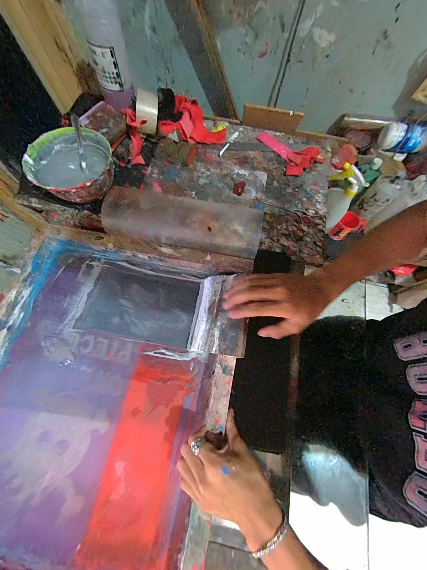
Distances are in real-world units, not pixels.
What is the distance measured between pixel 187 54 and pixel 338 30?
1.469ft

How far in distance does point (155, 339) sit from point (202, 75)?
904mm

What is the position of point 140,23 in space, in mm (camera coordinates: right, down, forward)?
(-235, -842, 670)

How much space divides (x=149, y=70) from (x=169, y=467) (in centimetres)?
117.0

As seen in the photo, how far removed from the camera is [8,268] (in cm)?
40.0

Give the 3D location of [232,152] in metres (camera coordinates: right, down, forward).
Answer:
(0.053, -0.359, 0.567)

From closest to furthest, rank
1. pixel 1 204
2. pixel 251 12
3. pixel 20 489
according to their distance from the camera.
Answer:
pixel 20 489 → pixel 1 204 → pixel 251 12

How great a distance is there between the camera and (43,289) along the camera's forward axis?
424 mm

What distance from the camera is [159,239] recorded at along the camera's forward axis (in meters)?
0.416

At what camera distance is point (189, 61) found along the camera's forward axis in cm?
70.5

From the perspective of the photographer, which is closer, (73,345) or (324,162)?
(73,345)

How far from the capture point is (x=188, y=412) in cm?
35.0

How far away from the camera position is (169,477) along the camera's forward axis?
0.315 meters

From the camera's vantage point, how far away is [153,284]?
17.01 inches

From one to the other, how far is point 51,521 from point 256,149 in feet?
2.761

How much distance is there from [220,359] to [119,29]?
1098 mm

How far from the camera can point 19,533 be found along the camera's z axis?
0.302m

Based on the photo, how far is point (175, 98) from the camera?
0.511m

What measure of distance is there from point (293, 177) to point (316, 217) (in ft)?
0.427

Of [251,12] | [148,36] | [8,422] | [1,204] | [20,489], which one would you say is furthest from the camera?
[148,36]

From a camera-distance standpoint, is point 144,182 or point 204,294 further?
point 144,182

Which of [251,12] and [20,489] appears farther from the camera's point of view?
[251,12]

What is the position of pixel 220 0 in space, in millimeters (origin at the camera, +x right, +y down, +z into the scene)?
(20, -796, 583)
